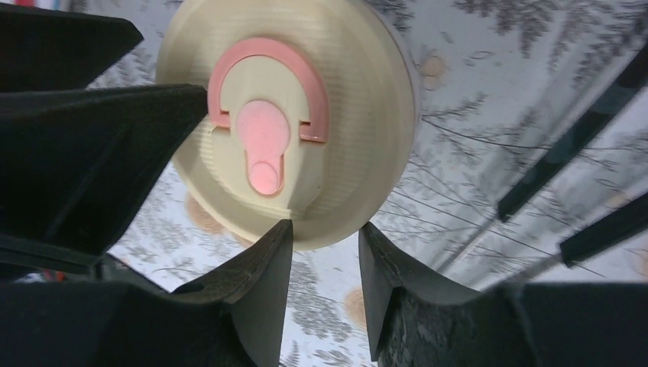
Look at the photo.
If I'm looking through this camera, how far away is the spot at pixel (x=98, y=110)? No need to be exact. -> Around 109 mm
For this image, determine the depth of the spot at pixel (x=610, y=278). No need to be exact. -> Around 167 mm
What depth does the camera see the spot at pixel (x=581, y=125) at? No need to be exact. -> Around 129 mm
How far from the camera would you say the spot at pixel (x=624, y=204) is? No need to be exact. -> Around 141 mm
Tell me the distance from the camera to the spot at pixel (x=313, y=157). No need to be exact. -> Around 132 mm
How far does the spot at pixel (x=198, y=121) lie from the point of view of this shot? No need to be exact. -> Around 142 mm
